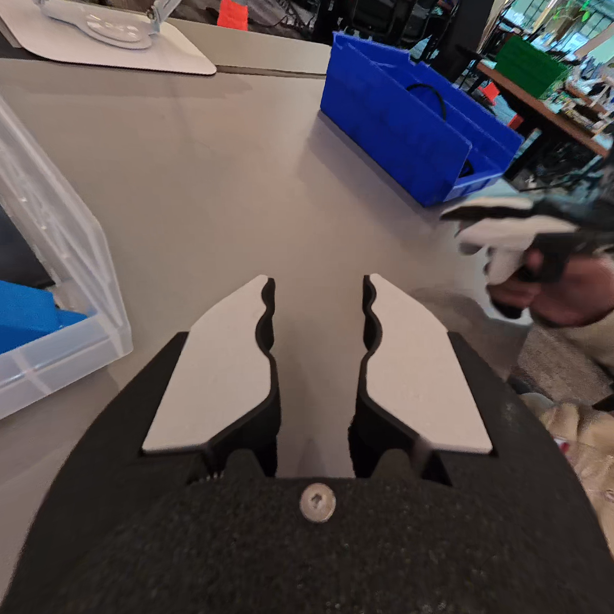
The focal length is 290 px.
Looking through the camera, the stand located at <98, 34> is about 378 millimeters away.
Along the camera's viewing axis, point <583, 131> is 1203 millimeters out.
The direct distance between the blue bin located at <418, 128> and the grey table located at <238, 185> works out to 258 millimeters.
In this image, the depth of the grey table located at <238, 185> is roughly 317 millimeters.
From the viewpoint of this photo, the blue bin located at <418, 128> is 380 millimeters away.
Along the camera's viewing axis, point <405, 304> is 103 millimeters out.
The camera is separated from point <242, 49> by 533 millimeters.
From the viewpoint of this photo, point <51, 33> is 355 millimeters away.
